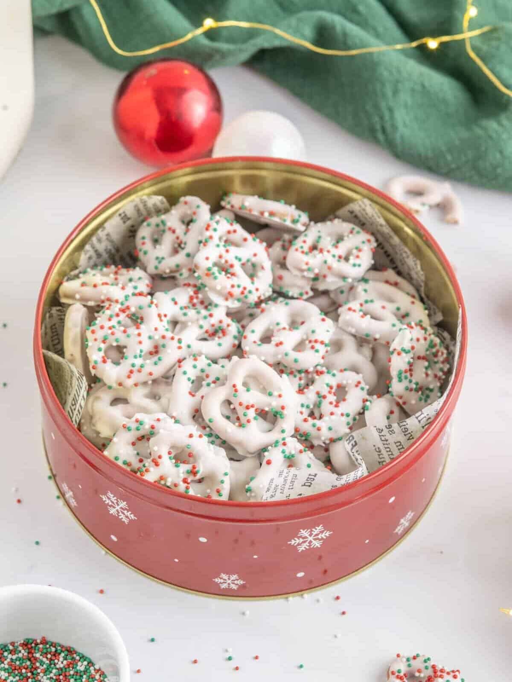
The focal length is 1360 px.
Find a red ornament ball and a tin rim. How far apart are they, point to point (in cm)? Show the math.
Red ornament ball: pixel (168, 112), depth ~ 75.7 cm
Tin rim: pixel (231, 504), depth ~ 58.3 cm
Offset across the image ~ 20.1 cm
Depth offset = 75.7 - 58.3 = 17.4 cm
Straight-line distance = sqrt(offset across the image**2 + depth offset**2) = sqrt(20.1**2 + 17.4**2) = 26.6 cm
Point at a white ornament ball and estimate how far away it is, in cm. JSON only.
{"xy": [261, 137], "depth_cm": 75.8}
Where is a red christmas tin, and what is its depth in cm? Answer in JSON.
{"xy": [252, 526], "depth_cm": 59.2}
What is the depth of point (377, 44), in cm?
80.9
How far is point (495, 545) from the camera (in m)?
0.66
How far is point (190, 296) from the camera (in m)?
0.69
